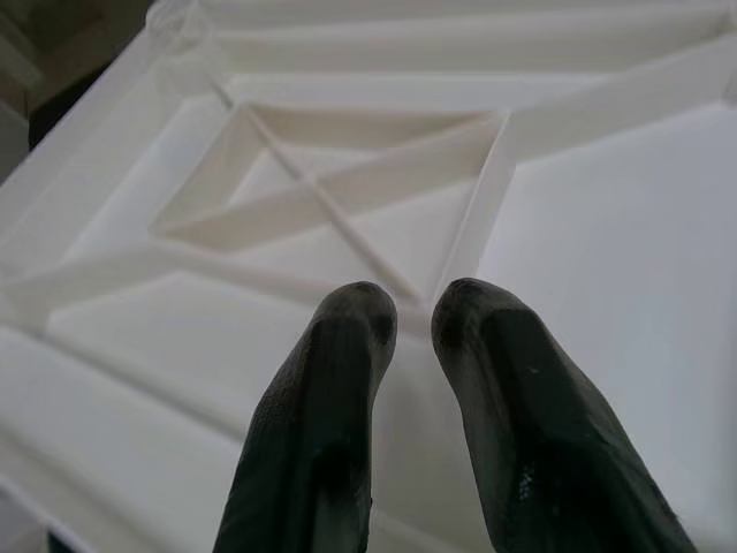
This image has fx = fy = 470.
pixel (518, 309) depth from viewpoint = 3.1 inches
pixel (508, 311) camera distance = 3.0 inches
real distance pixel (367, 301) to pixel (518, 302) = 1.1 inches
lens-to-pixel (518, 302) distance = 3.2 inches
